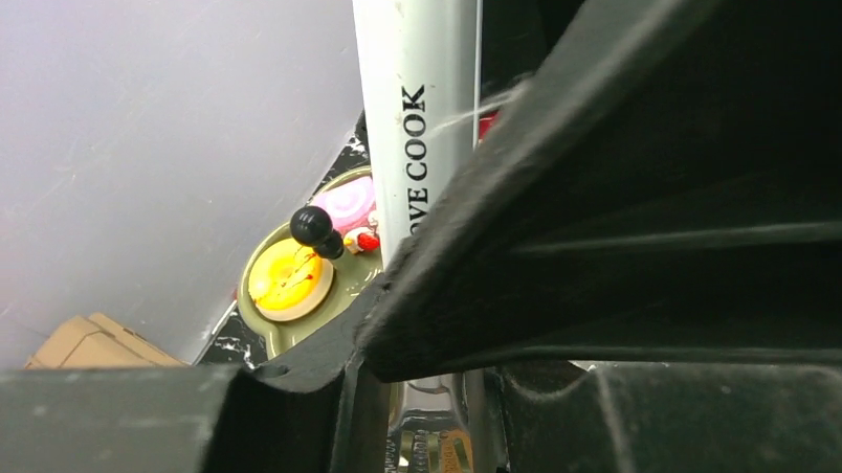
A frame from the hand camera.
Prompt: Would the yellow doughnut located at (291, 274) have to move rightward in the picture to reach its centre?
Response: yes

Prompt: After applying np.flipud to the image, which would appear lower, the pink roll located at (347, 201) or the yellow doughnut located at (291, 274)?
Response: the pink roll

